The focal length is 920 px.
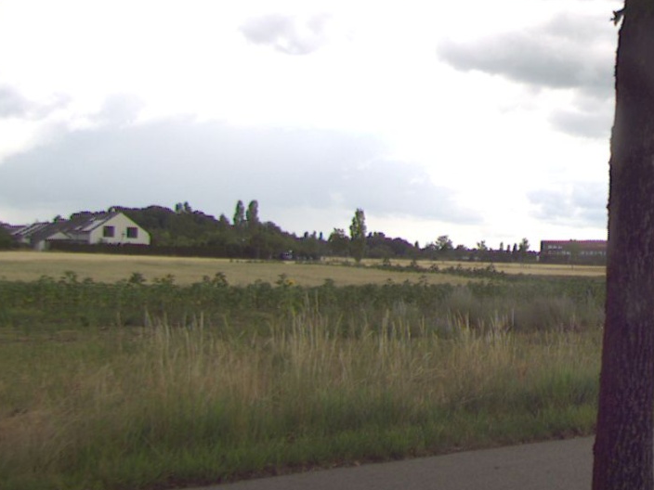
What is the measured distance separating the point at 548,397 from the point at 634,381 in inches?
45.7

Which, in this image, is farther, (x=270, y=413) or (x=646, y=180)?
(x=270, y=413)

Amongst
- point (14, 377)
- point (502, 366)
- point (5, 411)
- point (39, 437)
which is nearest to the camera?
point (39, 437)

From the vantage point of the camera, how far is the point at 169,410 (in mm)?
7474

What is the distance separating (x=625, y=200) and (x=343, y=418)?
5.10 meters

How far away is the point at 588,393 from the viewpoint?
29.8 ft

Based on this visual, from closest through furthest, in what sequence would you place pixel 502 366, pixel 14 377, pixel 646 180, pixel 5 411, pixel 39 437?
pixel 646 180 < pixel 39 437 < pixel 5 411 < pixel 14 377 < pixel 502 366

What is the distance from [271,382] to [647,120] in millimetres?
5831

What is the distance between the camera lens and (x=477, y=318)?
22364 millimetres

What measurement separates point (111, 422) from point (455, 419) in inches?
112

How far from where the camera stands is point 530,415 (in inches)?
335

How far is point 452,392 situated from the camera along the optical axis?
890 cm

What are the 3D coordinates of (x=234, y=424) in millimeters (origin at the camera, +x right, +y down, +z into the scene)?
(-673, 1341, 7437)

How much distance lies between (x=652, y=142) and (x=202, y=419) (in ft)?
16.5

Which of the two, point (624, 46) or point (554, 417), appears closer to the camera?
point (624, 46)

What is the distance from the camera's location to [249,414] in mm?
7997

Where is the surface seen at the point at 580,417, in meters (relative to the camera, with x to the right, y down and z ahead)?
(2.36, 1.56, 8.33)

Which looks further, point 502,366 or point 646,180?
point 502,366

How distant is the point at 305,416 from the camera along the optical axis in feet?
25.6

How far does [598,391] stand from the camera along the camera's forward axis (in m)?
9.11

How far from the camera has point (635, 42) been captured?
3.23 meters

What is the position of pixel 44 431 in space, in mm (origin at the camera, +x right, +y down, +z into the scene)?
(-1942, 1286, 7123)

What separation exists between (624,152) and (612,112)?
0.52 ft
